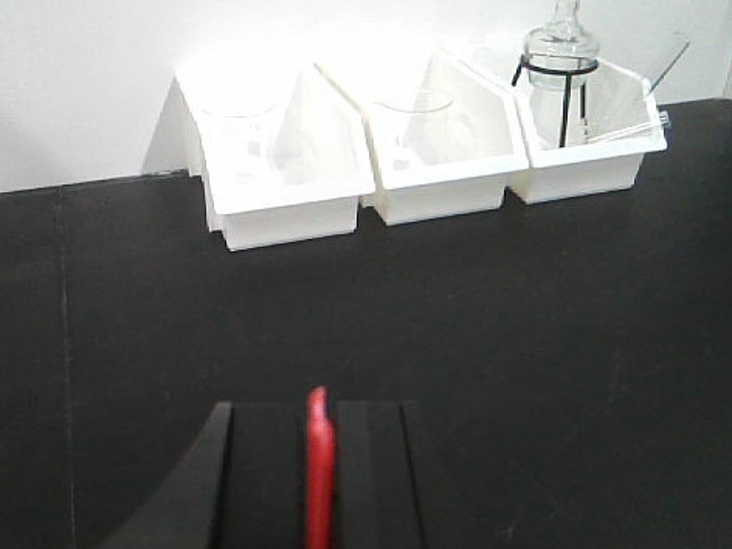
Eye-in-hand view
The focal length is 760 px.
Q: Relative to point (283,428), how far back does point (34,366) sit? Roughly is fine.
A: around 47 centimeters
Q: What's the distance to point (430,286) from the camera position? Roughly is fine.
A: around 68 centimeters
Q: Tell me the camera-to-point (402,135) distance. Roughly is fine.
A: around 77 centimeters
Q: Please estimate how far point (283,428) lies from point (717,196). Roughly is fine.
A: around 83 centimeters
